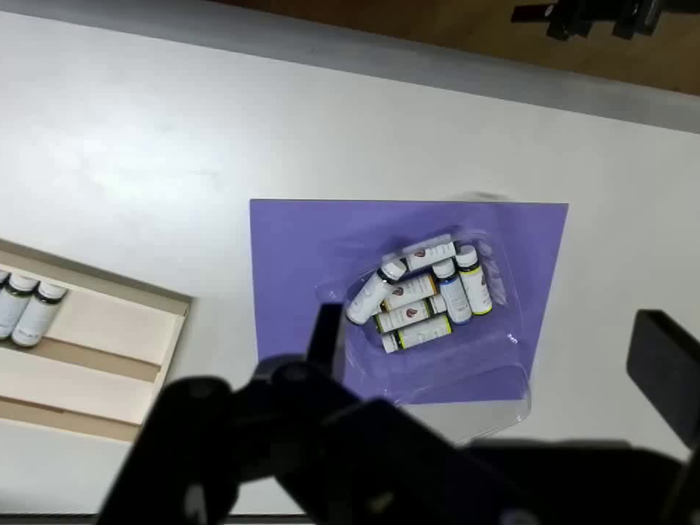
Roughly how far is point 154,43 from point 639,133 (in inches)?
18.41

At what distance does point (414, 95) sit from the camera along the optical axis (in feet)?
1.621

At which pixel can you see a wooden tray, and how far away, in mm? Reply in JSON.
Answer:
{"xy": [114, 285], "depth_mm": 544}

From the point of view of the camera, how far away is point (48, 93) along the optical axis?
1.536ft

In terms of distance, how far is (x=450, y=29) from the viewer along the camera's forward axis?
4.302ft

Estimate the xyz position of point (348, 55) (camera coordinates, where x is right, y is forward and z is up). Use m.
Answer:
(0.000, 0.476, 0.184)

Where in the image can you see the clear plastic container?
[460, 356]

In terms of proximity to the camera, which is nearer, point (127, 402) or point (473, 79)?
point (473, 79)

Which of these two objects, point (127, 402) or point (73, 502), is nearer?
point (127, 402)

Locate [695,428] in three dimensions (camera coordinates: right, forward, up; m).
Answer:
(0.084, 0.123, -0.040)

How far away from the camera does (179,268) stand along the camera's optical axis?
55.0 centimetres

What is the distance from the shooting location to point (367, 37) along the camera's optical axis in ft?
1.556

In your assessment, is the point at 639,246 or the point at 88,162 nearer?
the point at 88,162

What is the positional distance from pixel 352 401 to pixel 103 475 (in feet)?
2.172

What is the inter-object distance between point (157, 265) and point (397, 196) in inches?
9.73

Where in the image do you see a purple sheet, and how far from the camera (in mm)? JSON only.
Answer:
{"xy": [299, 233], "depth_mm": 542}

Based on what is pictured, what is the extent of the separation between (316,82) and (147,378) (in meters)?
0.354

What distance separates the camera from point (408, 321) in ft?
1.858

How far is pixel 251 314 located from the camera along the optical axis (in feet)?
1.902

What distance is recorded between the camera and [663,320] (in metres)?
0.139
